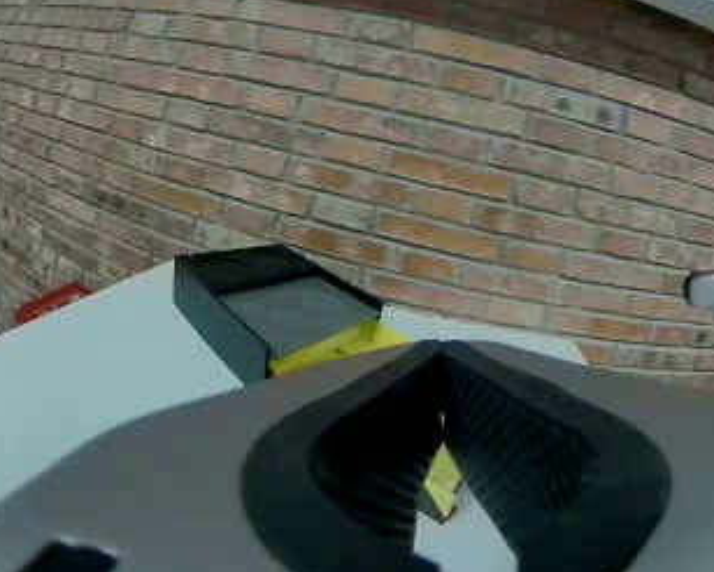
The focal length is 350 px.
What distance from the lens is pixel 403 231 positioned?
639mm

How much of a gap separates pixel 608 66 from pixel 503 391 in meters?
0.684

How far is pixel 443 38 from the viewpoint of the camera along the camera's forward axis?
497mm

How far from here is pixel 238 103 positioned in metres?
0.623

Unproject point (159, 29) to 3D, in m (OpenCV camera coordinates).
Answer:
(-0.467, -0.513, 0.606)

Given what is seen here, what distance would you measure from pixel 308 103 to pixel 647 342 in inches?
33.89

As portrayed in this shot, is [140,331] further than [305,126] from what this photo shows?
No

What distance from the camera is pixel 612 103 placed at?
46.6cm

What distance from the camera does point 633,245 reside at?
553mm

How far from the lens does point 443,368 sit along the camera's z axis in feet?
0.359

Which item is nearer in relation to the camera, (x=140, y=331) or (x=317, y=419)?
(x=317, y=419)

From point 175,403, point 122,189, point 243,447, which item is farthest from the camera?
point 122,189

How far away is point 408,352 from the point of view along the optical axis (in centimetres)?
11.0

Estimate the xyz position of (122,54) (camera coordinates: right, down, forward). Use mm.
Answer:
(-575, -476, 646)

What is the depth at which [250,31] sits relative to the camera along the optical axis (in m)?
0.568

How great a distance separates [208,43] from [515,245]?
73.6 centimetres

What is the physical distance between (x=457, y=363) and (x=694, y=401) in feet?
0.205

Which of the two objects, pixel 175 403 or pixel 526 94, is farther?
pixel 526 94

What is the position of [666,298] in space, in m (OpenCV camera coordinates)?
(0.628, 0.071, 0.577)

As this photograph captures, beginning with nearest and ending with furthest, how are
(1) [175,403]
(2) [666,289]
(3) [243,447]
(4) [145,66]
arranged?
(3) [243,447] → (1) [175,403] → (2) [666,289] → (4) [145,66]

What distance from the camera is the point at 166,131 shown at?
679 millimetres

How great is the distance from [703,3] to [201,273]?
0.914 m

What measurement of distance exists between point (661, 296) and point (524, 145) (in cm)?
44.4
